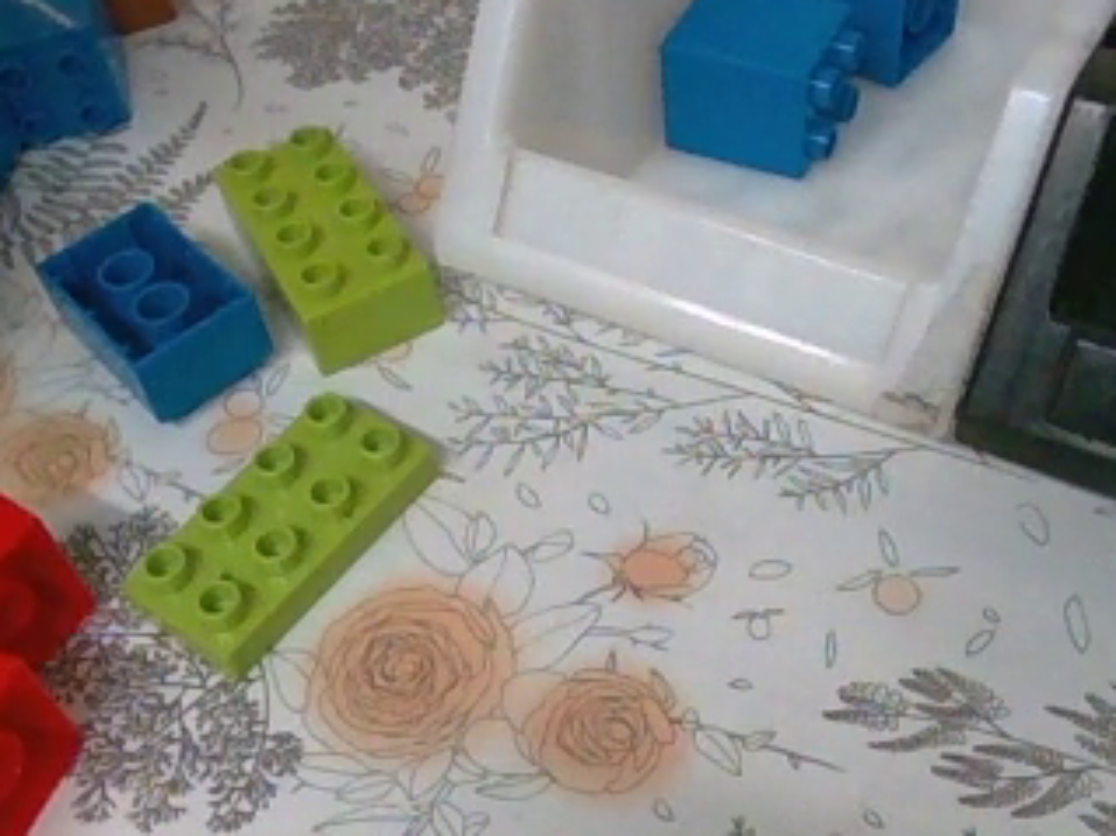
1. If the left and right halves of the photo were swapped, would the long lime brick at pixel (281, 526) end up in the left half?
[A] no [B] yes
A
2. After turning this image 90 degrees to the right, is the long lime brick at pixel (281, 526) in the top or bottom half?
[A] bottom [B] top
B
